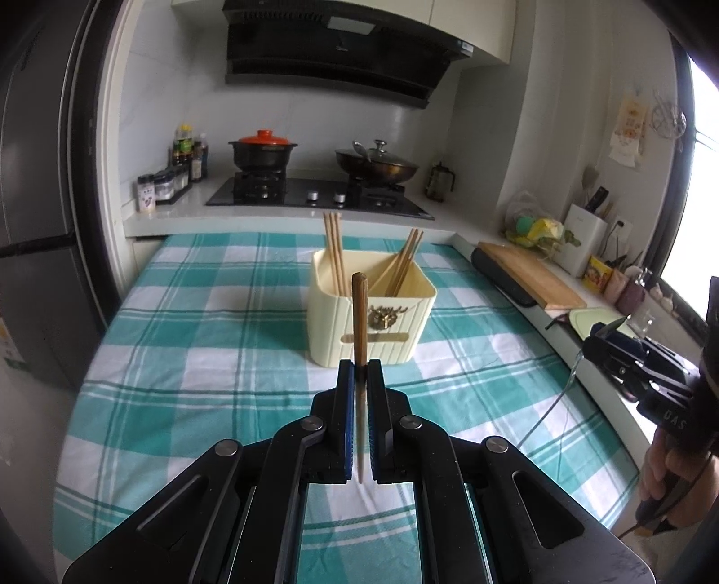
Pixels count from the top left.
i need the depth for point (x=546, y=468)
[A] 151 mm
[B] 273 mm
[B]
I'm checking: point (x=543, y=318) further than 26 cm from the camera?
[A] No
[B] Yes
[B]
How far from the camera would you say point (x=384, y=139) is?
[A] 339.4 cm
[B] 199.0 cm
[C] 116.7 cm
[C]
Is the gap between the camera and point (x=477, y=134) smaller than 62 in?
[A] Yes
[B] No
[A]
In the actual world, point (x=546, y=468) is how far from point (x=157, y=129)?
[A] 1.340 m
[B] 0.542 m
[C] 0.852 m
[A]
